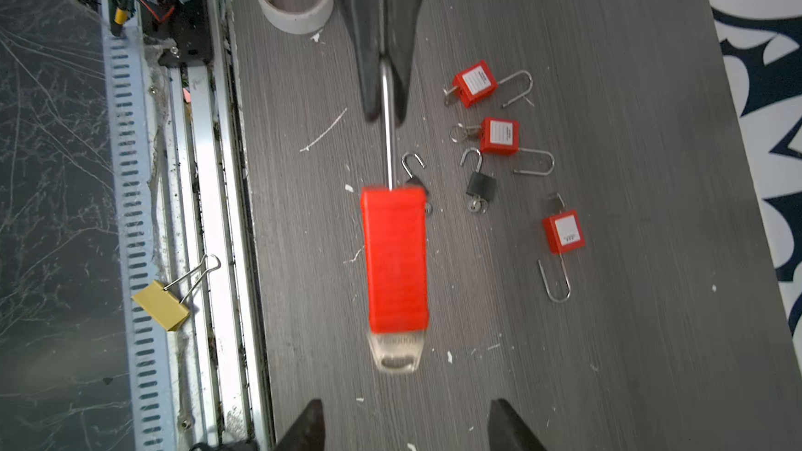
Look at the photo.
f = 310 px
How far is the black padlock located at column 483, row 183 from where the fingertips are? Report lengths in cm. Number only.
33.6

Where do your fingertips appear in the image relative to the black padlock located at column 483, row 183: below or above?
below

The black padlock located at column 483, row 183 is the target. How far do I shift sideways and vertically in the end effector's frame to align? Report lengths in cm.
9.8 to the right, 3.4 down

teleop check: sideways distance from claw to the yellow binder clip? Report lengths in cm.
26.5 to the left

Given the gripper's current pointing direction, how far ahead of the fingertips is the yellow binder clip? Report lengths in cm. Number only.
20.6

